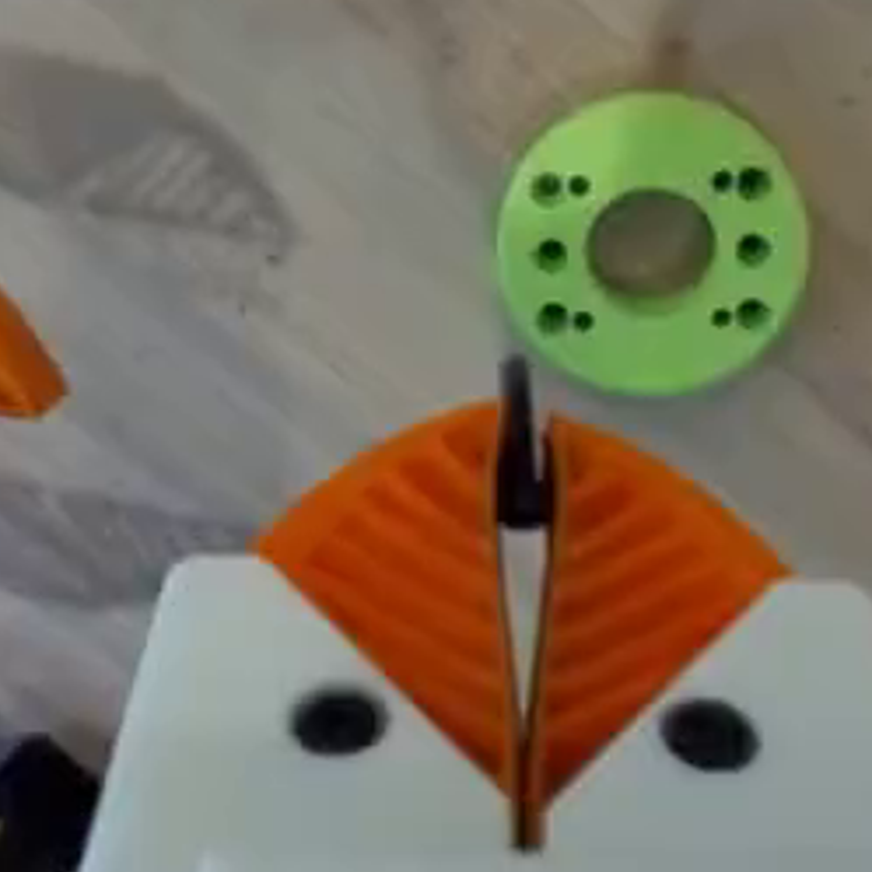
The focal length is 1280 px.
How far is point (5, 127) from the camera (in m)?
0.387
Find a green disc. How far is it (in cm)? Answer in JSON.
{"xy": [646, 316], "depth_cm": 37.6}
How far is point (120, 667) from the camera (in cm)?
45.6
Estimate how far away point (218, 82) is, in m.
0.377
